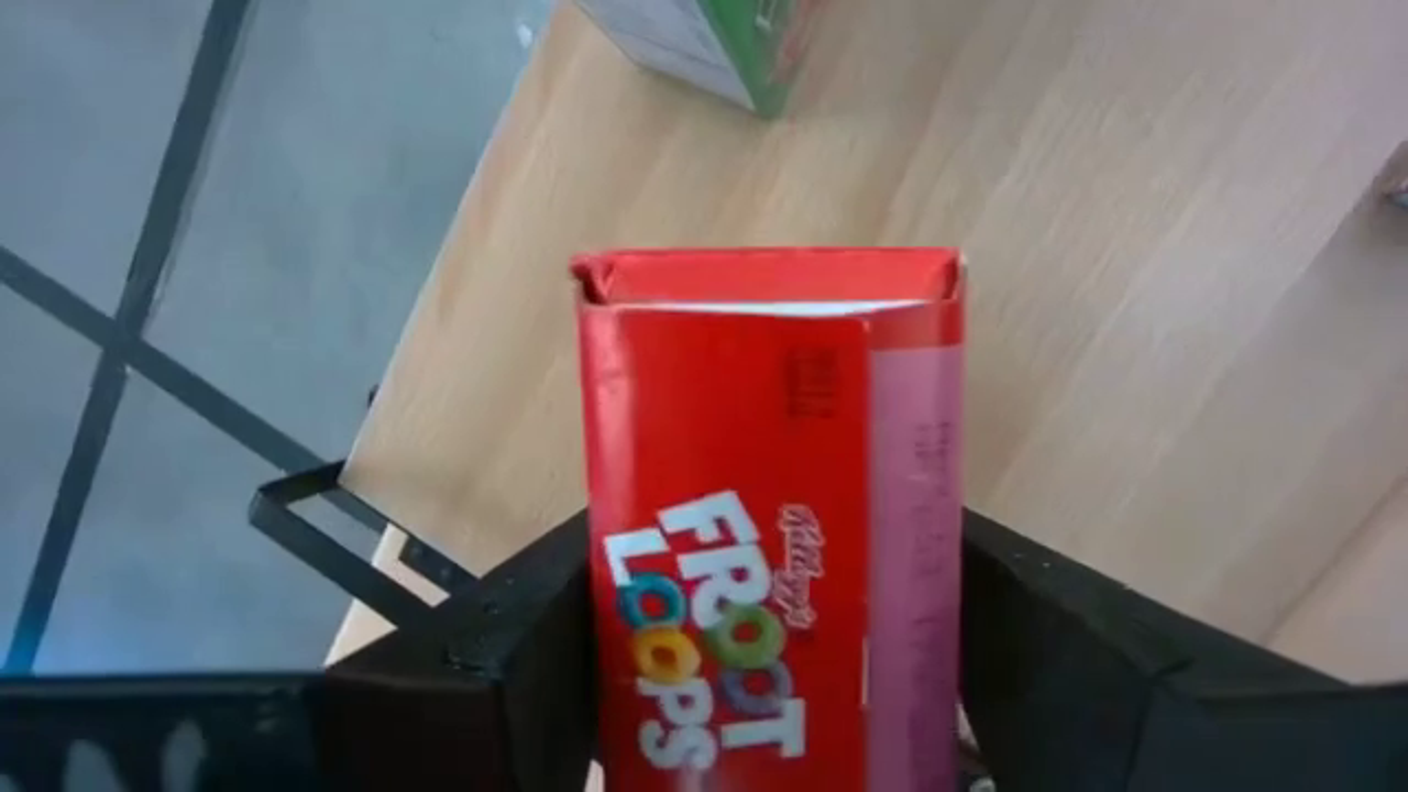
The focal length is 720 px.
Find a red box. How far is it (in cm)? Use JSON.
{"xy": [775, 355], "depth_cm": 6.7}
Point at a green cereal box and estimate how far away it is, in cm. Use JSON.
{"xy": [727, 45], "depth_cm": 12.7}
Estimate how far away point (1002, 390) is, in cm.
18.3
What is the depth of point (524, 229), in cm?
20.3
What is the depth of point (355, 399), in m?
1.34
